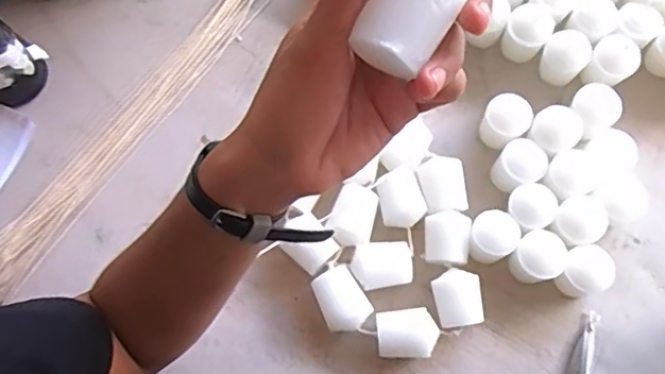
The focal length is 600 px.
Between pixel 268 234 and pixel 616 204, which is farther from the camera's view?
pixel 616 204

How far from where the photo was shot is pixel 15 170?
1.813ft

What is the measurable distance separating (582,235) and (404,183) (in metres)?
0.149

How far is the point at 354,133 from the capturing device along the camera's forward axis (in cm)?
29.1

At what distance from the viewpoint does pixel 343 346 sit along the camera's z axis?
0.499 meters

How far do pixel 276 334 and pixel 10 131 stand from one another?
31.1 cm

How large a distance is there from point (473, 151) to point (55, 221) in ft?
1.256

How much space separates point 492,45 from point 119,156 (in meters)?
0.366

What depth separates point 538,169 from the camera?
1.643 ft

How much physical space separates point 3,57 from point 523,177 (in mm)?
454

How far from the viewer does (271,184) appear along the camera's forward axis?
0.289 metres

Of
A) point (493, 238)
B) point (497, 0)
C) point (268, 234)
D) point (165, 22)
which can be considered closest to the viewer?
point (268, 234)

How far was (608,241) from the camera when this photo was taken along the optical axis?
20.43 inches

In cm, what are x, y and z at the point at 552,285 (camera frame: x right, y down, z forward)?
(18.9, 8.4, 51.0)

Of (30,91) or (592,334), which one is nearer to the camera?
(592,334)

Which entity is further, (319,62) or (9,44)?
(9,44)

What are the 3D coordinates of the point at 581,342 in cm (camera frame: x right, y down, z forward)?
(20.5, 12.8, 49.1)

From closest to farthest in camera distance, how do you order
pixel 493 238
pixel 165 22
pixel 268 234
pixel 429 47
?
1. pixel 429 47
2. pixel 268 234
3. pixel 493 238
4. pixel 165 22

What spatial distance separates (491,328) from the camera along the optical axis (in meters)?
0.497

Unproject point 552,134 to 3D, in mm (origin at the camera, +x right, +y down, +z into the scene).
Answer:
(186, -44, 503)

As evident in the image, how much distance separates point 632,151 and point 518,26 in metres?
0.145

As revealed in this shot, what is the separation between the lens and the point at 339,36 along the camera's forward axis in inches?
9.57

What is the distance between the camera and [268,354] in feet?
1.627
